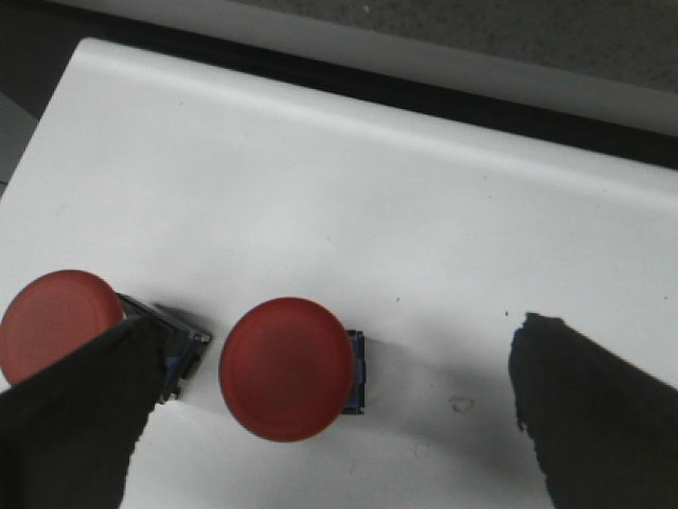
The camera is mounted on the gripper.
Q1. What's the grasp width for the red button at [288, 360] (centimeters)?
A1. 3.8 centimetres

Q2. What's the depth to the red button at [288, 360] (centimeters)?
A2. 14.3 centimetres

